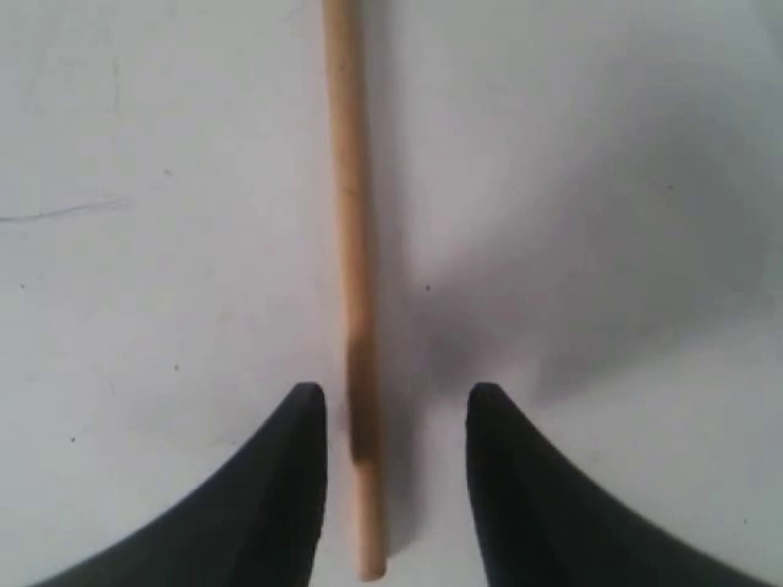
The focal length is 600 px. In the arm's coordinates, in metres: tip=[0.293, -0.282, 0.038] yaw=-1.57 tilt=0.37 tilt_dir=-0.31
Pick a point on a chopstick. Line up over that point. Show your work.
Chopstick: pixel (345, 220)
Where the gripper would land: (390, 410)
Offset right in the picture ≈ -0.010 m
Offset up in the picture ≈ 0.041 m
Picture right, in the arm's axes = (cos(yaw), sin(yaw)) = (cos(-1.57), sin(-1.57)) = (0.001, -1.000)
Picture up, in the arm's axes = (-sin(yaw), cos(yaw)) = (1.000, 0.001)
Move = offset right × picture right + offset up × picture up = -0.010 × (0.001, -1.000) + 0.041 × (1.000, 0.001) = (0.041, 0.010) m
Target = tip + move = (0.293, -0.282) + (0.041, 0.010) = (0.334, -0.272) m
Length of the move = √(0.041² + 0.010²) = 0.042 m
Lined up to begin with (within 0.02 m)? 0.042 ≥ 0.02, so no
